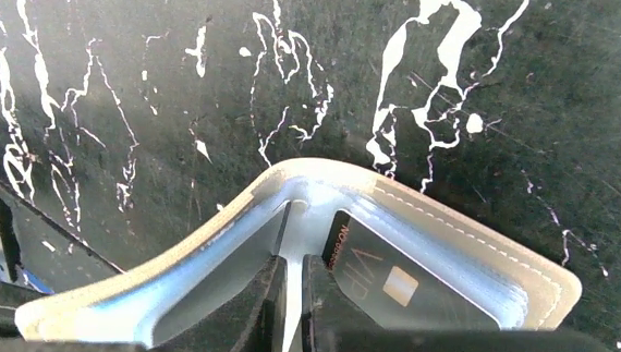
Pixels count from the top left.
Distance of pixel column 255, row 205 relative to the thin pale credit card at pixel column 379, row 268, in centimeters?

4 centimeters

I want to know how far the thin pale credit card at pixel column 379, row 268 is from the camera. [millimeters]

137 millimeters

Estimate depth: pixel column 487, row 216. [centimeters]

12 centimeters

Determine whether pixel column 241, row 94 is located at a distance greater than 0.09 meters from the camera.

yes

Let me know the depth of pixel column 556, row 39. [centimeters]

10 centimeters

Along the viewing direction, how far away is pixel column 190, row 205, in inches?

7 inches

